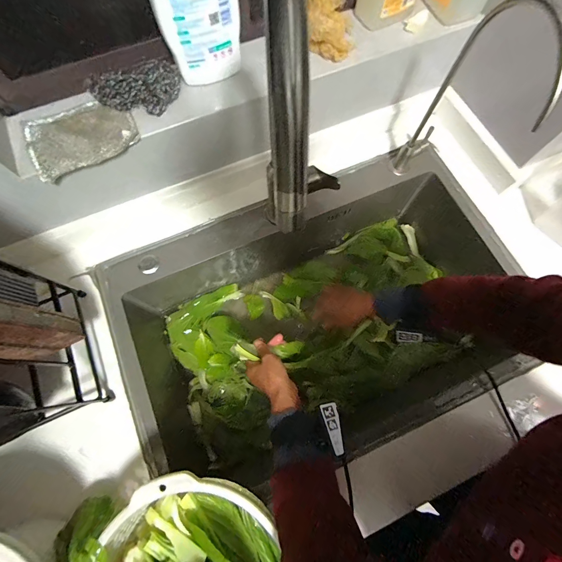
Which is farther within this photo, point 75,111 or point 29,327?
point 75,111

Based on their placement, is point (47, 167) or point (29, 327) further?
point (47, 167)

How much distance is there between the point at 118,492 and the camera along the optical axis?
1.334 ft

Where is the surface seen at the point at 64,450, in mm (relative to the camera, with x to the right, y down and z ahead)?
(-309, 242, 422)

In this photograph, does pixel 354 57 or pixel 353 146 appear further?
pixel 353 146

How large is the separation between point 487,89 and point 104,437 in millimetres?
851

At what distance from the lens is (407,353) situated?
0.599 metres

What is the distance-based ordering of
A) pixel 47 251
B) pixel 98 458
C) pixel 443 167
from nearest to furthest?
1. pixel 98 458
2. pixel 47 251
3. pixel 443 167

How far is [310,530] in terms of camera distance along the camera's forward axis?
0.317m

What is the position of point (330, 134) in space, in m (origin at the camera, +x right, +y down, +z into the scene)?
(0.092, -0.273, 0.550)

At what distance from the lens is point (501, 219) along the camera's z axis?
56.0 cm

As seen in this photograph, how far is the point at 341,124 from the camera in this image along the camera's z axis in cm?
54.9

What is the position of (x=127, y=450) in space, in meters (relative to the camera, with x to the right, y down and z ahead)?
(-0.231, 0.256, 0.446)

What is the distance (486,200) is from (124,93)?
24.88 inches

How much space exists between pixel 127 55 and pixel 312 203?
0.353 m

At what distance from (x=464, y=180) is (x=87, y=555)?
0.802 meters

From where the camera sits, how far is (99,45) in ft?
1.252

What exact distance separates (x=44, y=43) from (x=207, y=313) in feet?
1.548

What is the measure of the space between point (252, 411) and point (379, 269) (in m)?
0.401

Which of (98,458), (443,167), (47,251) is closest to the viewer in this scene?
(98,458)

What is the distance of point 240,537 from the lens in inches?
14.74

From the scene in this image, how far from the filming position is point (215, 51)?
38.6 centimetres

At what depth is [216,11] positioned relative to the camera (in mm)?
347
